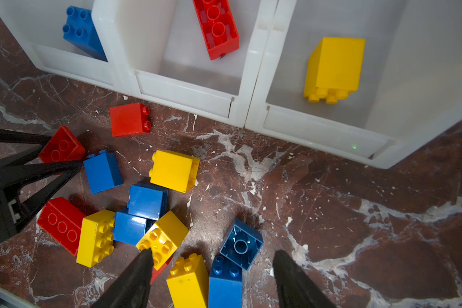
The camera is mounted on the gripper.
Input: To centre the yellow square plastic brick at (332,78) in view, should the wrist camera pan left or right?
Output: right
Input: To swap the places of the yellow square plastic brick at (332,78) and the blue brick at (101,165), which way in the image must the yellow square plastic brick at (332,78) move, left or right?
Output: left
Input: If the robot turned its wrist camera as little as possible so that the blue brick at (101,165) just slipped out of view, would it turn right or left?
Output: right
